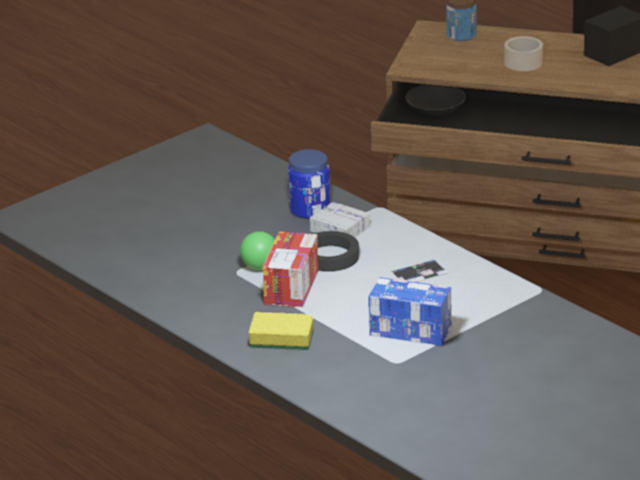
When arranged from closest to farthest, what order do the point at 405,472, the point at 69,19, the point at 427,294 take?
1. the point at 405,472
2. the point at 427,294
3. the point at 69,19

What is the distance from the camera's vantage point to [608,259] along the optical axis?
6.319 m

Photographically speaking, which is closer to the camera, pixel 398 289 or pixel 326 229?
pixel 398 289

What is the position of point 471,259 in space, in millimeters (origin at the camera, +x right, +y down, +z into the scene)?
(266, 34, 4620)

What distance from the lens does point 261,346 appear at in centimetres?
438.2

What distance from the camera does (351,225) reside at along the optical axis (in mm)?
4681

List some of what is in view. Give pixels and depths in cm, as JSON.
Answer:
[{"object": "sponge", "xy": [281, 331], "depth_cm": 437.0}, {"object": "box", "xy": [410, 311], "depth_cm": 435.6}]

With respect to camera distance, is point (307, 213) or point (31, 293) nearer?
point (307, 213)

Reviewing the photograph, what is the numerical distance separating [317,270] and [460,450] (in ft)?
1.975

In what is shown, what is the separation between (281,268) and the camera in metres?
4.464

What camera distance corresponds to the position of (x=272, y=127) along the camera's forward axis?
277.88 inches

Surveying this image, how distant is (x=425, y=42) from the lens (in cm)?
640.4

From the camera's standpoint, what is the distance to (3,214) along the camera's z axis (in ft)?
15.811

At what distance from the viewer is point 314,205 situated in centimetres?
475.0

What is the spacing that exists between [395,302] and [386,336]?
71 millimetres

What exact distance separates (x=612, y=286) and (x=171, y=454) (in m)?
1.218

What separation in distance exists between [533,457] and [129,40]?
3.713 meters

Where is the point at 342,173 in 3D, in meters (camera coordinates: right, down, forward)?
(0.058, -0.172, 6.816)
